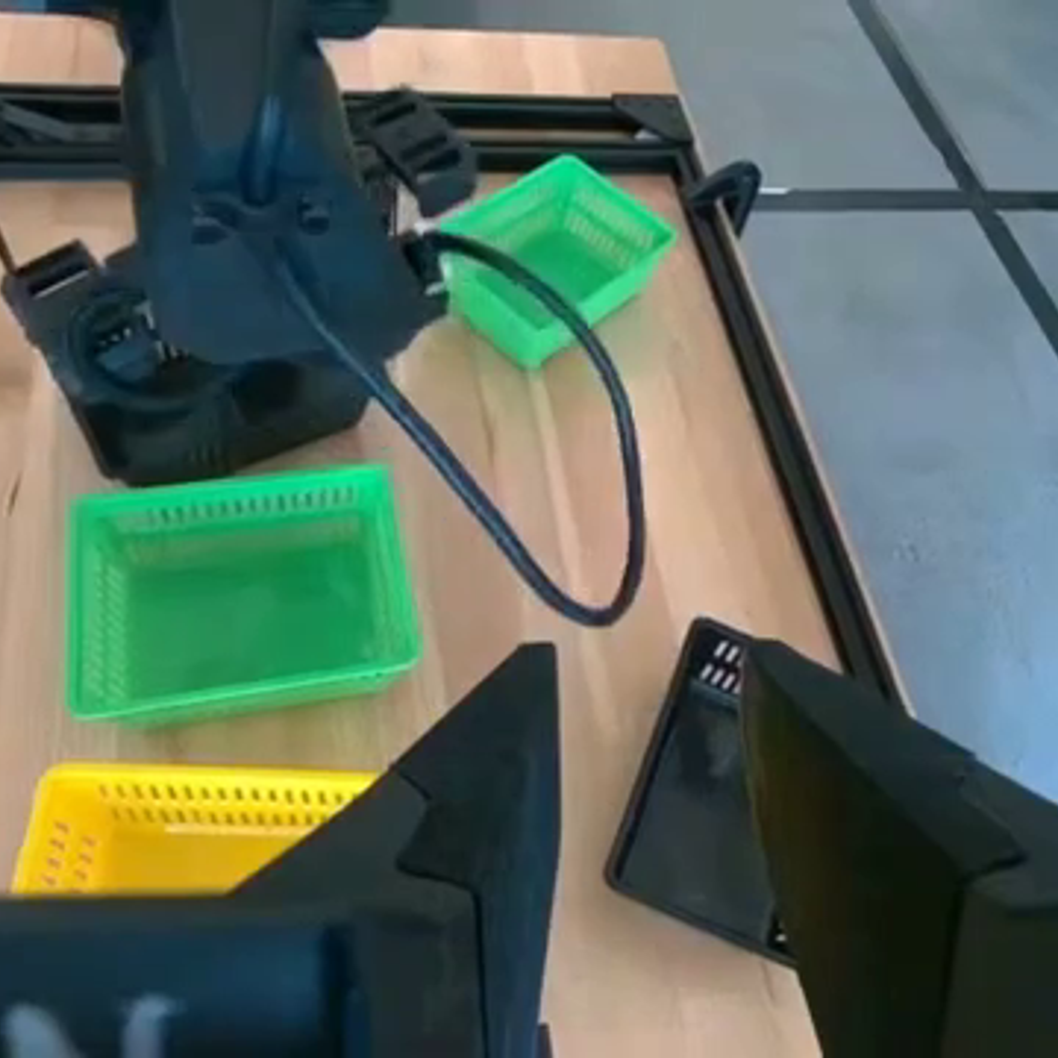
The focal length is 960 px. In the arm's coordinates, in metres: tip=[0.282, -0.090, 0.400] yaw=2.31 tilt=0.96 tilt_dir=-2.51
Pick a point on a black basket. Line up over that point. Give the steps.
Black basket: pixel (686, 865)
Going straight down, the gripper lands at: (456, 1052)
Error right in the image ≈ 0.118 m
Error up in the image ≈ 0.090 m
Image right, in the arm's axes = (cos(yaw), sin(yaw)) = (cos(2.31), sin(2.31)) = (-0.674, 0.739)
Image up, in the arm's axes = (-sin(yaw), cos(yaw)) = (-0.739, -0.674)
Move = error right × image right + error up × image up = 0.118 × (-0.674, 0.739) + 0.090 × (-0.739, -0.674) = (-0.146, 0.027) m
Goal = tip + move = (0.282, -0.090) + (-0.146, 0.027) = (0.136, -0.063) m
Length of the move = √((-0.146)² + 0.027²) = 0.148 m
Lined up before the move (within 0.02 m)? 0.148 ≥ 0.02, so no
